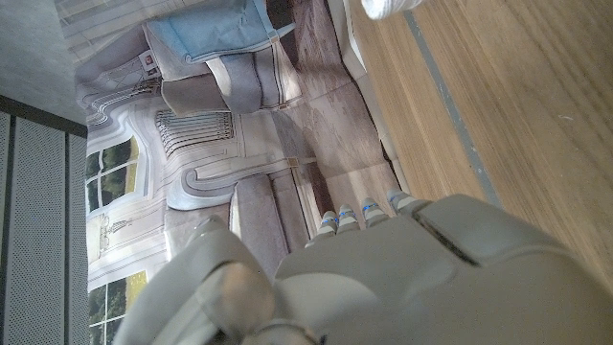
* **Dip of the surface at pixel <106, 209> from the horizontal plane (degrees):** 82
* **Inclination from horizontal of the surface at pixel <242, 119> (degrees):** 68
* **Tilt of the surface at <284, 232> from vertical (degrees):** 14
